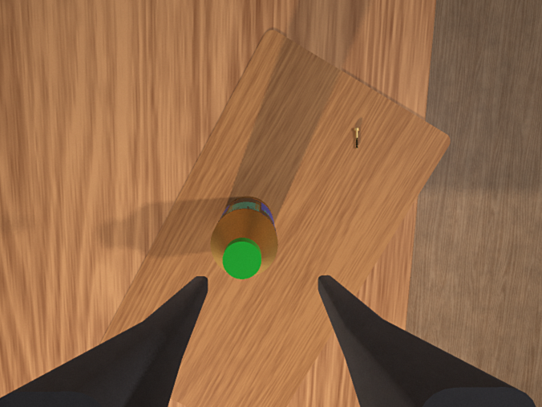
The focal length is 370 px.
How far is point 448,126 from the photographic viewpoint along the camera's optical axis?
1114 mm

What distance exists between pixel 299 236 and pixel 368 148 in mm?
130

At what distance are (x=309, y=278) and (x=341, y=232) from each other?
70 millimetres

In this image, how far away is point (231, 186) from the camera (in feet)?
1.409

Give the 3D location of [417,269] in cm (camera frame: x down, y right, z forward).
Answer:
(21.0, 46.7, 117.6)

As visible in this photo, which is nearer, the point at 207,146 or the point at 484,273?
the point at 207,146

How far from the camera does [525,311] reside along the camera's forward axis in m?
1.209

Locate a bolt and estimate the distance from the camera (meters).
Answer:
[356,136], 0.422 meters

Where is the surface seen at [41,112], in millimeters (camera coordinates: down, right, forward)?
(-103, -260, 412)

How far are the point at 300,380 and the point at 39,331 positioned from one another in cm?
33.1

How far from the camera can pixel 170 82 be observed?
0.412 meters

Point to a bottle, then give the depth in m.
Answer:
(244, 238), 0.288 m

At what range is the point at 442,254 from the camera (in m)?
1.172

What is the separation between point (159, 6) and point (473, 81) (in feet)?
3.327

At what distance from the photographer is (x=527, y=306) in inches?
47.50

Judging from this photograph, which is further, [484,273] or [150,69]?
[484,273]

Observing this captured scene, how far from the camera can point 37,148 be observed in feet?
1.368

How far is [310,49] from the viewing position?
1.352 ft
